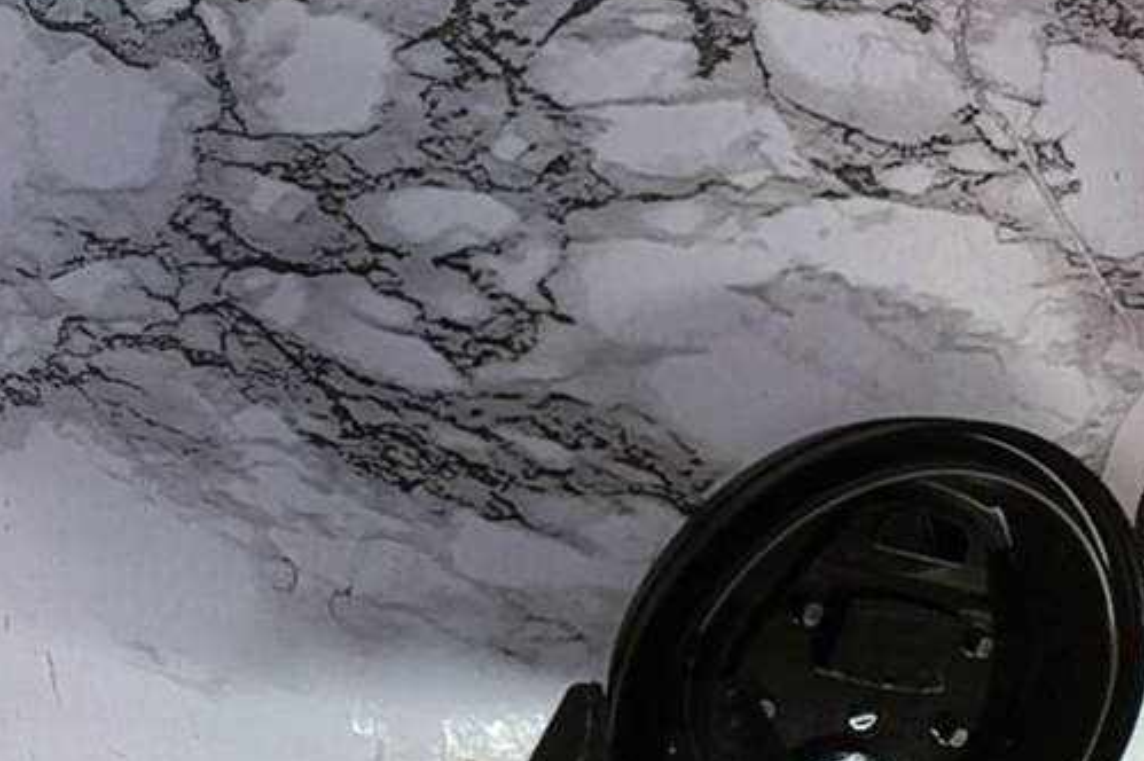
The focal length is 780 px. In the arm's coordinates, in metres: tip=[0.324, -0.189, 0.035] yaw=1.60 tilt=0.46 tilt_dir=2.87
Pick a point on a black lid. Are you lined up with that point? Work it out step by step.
Black lid: at (922, 592)
Spot straight below the gripper: (656, 698)
Gap right in the image ≈ 0.046 m
Gap up in the image ≈ 0.006 m
Image right, in the arm's axes = (cos(yaw), sin(yaw)) = (cos(1.60), sin(1.60)) = (-0.029, 1.000)
Image up, in the arm's axes = (-sin(yaw), cos(yaw)) = (-1.000, -0.029)
Move = gap right × image right + gap up × image up = 0.046 × (-0.029, 1.000) + 0.006 × (-1.000, -0.029) = (-0.007, 0.046) m
Target = tip + move = (0.324, -0.189) + (-0.007, 0.046) = (0.317, -0.143) m
Distance to move = √((-0.007)² + 0.046²) = 0.047 m
Lined up (within 0.02 m)? 0.047 ≥ 0.02, so no
